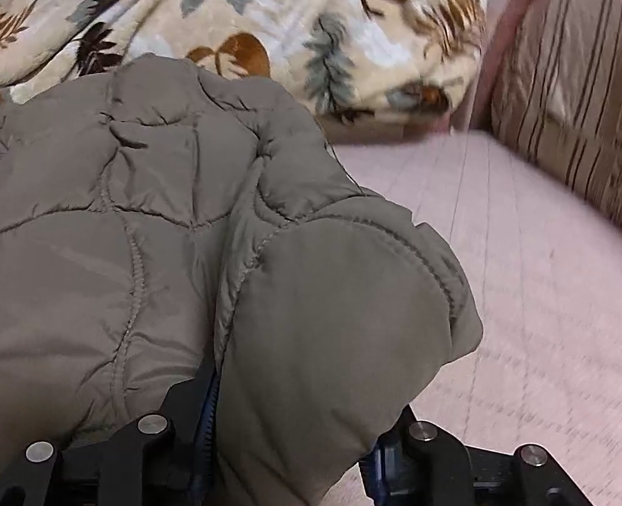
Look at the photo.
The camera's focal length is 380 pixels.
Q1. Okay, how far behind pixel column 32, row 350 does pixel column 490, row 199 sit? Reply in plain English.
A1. The extra depth of pixel column 490, row 199 over pixel column 32, row 350 is 27.2 cm.

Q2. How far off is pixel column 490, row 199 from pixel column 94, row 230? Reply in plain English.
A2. The actual distance between pixel column 94, row 230 and pixel column 490, row 199 is close to 37.2 cm.

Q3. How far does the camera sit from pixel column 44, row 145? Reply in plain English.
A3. The z-distance from the camera to pixel column 44, row 145 is 17.3 cm.

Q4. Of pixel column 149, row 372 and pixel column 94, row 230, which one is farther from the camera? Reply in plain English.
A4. Between pixel column 94, row 230 and pixel column 149, row 372, the one lying at greater depth is pixel column 94, row 230.

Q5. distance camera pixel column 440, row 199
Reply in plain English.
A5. The camera is separated from pixel column 440, row 199 by 36.7 cm.

